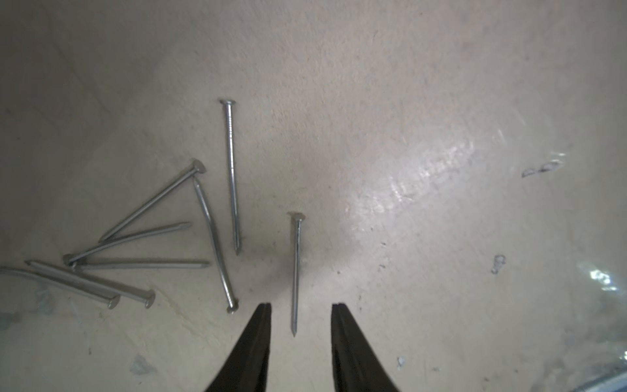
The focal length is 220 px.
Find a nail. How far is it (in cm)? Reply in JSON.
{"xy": [232, 300], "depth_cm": 12.6}
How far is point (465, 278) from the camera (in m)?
0.122
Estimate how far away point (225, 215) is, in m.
0.115
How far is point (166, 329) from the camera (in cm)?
13.3
